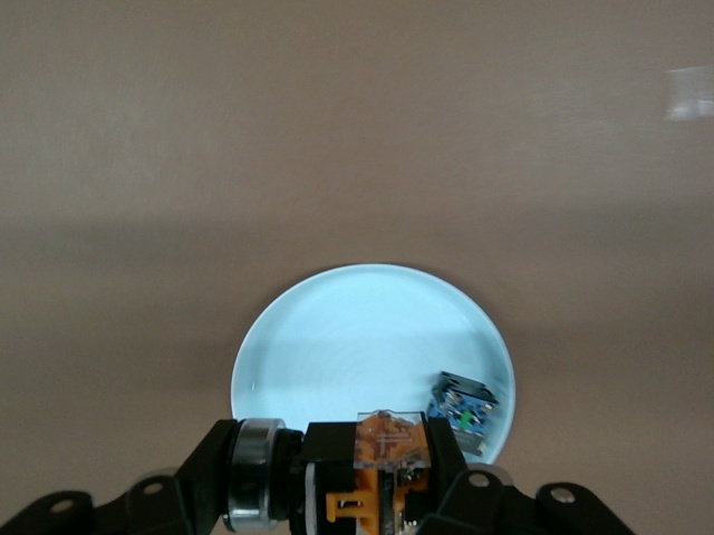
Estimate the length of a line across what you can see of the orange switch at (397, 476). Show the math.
Physical span ~ 2.3 cm
Edge pixels: (354, 458), (425, 489)
Span in pixels = sqrt((425 - 354)**2 + (489 - 458)**2) = 77 px
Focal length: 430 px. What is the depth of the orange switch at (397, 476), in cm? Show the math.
Distance = focal length * physical span / span in pixels = 430 * 2.3 / 77 = 12.8 cm
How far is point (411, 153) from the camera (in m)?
0.26
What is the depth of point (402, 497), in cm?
12.8
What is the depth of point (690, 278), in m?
0.28
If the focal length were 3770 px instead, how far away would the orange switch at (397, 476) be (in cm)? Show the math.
Distance = focal length * physical span / span in pixels = 3770 * 2.3 / 77 = 112.6 cm
